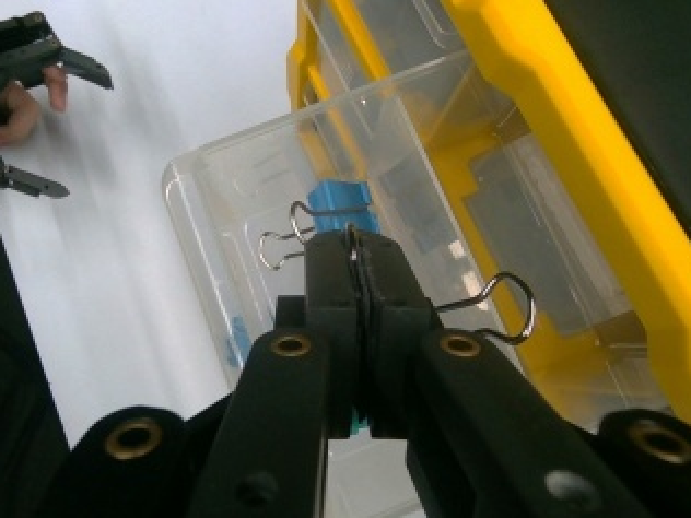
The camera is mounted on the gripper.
**Question:** Depth comparison between the spot at (64, 302) and the spot at (368, 57): which is farther? Reply in plain English.
**Answer:** The spot at (64, 302), it's more distant.

**Question:** Next, the distance between the spot at (47, 210) and the spot at (368, 57). Reply in plain English.
**Answer:** Looks like 341 mm.

**Question:** Please tell me whether the spot at (554, 328) or the spot at (458, 103) is farther from the camera. Reply in plain English.
**Answer:** My answer is the spot at (554, 328).

**Question:** How far away does the spot at (672, 355) sit from the point where this was shot? Reply in plain English.
**Answer:** About 129 mm from the camera.

